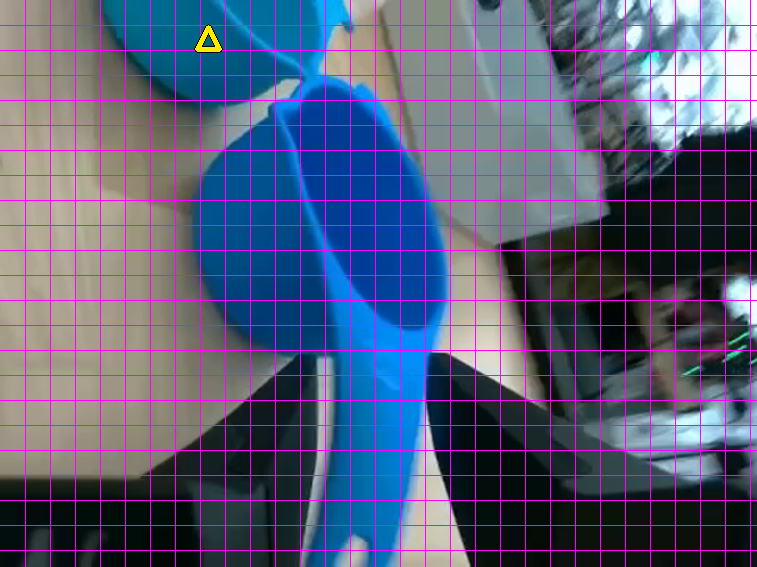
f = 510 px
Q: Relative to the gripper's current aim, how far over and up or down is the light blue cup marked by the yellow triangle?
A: 3.7cm to the left; 6.9cm up
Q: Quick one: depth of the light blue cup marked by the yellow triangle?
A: Around 12.1cm
